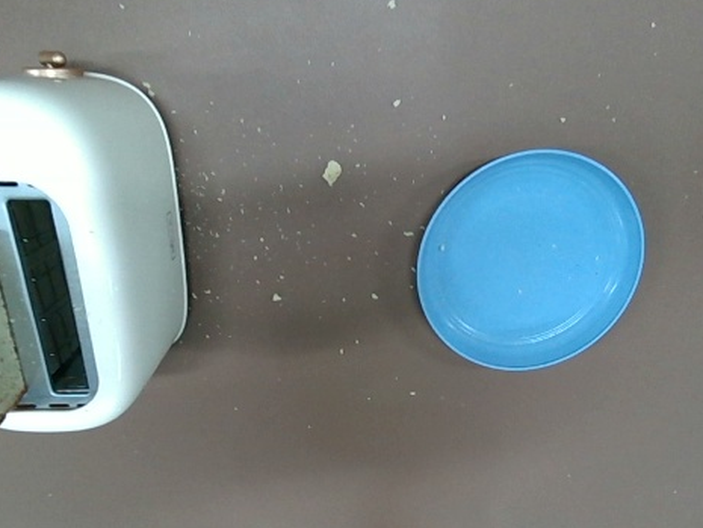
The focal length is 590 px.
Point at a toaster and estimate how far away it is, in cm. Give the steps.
Pixel: (59, 152)
Opposite edges: (2, 79), (87, 426)
Size in the image = √((87 − 2)² + (426 − 79)²) = 357 px
Physical size ≈ 21.5 cm
Depth = focal length × physical size / size in the image = 590 × 21.5 / 357 = 35.5 cm
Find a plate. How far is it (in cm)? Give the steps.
Pixel: (529, 264)
Opposite edges: (446, 344), (614, 176)
Size in the image = √((614 − 446)² + (344 − 176)²) = 238 px
Physical size ≈ 19.8 cm
Depth = focal length × physical size / size in the image = 590 × 19.8 / 238 = 49.1 cm
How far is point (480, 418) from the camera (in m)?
0.59
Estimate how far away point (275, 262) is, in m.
0.52
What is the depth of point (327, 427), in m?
0.59
